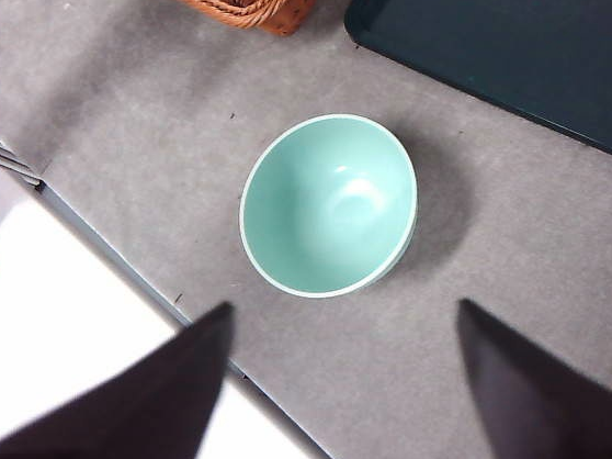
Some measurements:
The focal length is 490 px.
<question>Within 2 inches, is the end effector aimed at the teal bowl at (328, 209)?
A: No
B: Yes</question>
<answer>A</answer>
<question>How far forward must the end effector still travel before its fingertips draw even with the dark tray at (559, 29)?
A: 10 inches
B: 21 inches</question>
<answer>A</answer>
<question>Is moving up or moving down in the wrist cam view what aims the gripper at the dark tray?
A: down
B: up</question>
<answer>B</answer>
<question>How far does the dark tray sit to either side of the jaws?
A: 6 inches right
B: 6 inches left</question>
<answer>A</answer>
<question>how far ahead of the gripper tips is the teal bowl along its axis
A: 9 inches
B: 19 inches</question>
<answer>A</answer>
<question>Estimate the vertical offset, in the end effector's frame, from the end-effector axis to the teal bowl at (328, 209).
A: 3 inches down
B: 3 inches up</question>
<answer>A</answer>
